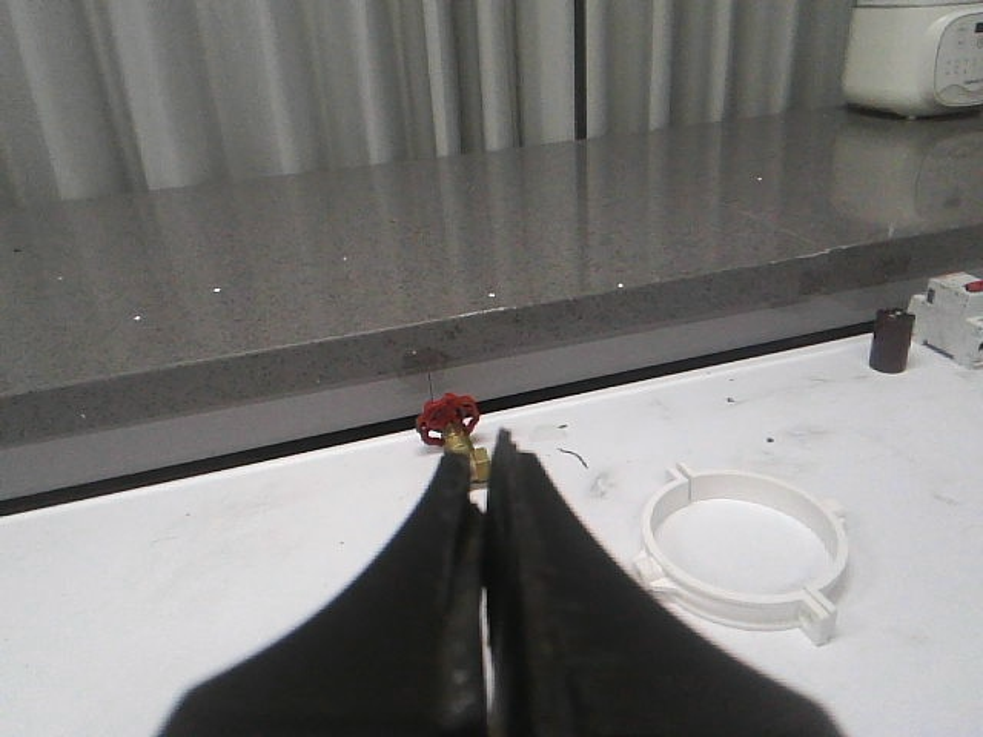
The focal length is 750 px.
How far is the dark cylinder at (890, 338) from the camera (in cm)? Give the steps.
Physical size ~ 5.8 cm
Opposite edges: (885, 372), (896, 309)
Size in the image = sqrt((896 - 885)**2 + (372 - 309)**2) = 64 px
Distance = focal length * physical size / size in the image = 750 * 5.8 / 64 = 68.0 cm
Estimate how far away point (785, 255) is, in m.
0.678
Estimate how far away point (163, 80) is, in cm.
107.0
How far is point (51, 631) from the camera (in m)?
0.458
